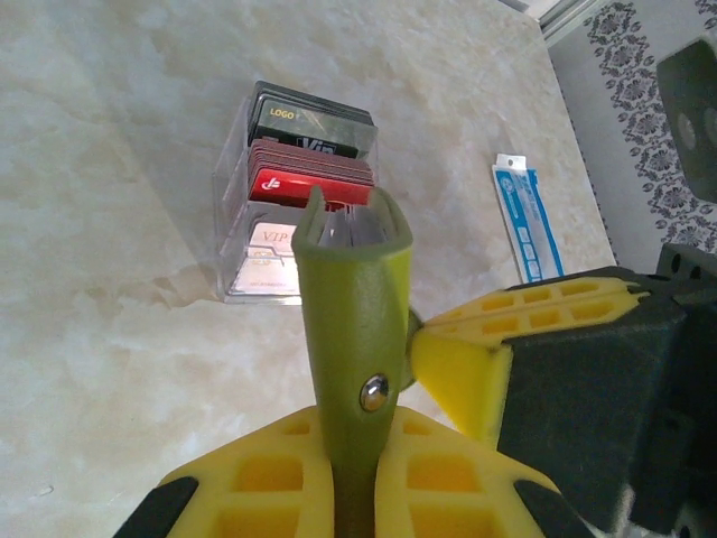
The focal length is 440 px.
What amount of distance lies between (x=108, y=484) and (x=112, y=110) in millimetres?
226

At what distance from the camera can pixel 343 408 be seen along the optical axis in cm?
6.7

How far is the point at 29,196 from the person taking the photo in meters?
0.245

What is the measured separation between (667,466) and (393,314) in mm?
91

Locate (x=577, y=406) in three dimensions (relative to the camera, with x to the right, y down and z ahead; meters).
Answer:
(0.054, 0.032, 0.103)

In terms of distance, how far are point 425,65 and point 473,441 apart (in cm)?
50.0

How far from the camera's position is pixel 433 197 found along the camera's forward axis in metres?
0.438

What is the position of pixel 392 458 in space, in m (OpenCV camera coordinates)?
(0.007, 0.030, 0.070)

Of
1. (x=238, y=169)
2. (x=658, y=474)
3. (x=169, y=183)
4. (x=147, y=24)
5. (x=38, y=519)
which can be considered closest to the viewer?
(x=658, y=474)

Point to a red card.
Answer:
(305, 185)

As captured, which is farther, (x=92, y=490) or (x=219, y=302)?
(x=219, y=302)

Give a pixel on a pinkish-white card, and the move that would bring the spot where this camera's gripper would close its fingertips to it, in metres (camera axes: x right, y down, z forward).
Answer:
(267,241), offset (-0.051, -0.053, 0.173)

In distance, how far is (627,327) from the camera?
0.317 ft

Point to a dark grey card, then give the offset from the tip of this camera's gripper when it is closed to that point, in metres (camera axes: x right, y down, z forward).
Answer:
(308, 121), offset (-0.028, -0.131, 0.187)

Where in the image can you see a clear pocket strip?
[241,224]

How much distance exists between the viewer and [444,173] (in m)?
0.459

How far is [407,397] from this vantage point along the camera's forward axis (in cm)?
35.1

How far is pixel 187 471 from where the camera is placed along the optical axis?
2.60 inches

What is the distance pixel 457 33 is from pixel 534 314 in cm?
54.7

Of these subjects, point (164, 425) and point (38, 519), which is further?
point (164, 425)

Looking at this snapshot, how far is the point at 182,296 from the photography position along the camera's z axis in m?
0.277
